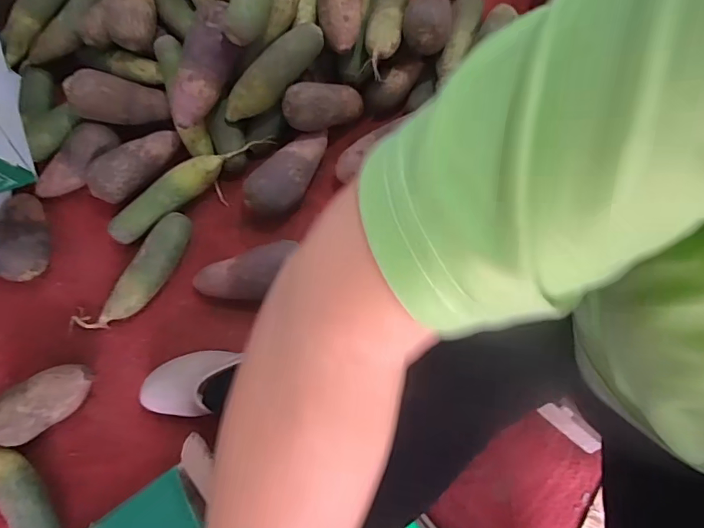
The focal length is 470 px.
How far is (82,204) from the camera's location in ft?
2.577

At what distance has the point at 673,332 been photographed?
0.691 feet

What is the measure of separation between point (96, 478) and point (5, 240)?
1.250 feet

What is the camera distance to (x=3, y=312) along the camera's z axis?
744mm

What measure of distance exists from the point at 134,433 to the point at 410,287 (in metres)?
0.680

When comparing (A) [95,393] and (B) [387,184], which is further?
(A) [95,393]

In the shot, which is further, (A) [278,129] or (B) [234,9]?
(A) [278,129]

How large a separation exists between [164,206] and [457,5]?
582 mm

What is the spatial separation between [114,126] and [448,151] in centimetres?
80.2

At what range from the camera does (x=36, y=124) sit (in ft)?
2.485

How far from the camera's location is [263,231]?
2.568 feet

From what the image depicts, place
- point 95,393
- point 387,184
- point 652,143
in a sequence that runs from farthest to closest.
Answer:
point 95,393 → point 387,184 → point 652,143

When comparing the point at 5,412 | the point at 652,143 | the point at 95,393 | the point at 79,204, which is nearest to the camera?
the point at 652,143

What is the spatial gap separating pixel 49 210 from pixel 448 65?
69.8 centimetres

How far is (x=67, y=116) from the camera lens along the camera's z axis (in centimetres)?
78.4

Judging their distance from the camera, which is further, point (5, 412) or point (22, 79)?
point (22, 79)

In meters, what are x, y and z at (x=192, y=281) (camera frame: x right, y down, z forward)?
(-0.257, 0.029, 0.754)

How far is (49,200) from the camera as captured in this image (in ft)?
2.559

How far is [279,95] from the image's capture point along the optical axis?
0.734 metres

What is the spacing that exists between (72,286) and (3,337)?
126 millimetres

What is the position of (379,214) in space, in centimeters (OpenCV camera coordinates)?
(0.8, -1.5, 14.4)

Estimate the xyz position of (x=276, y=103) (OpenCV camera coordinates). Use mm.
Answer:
(-119, -255, 743)

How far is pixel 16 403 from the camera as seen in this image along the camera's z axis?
0.634 meters
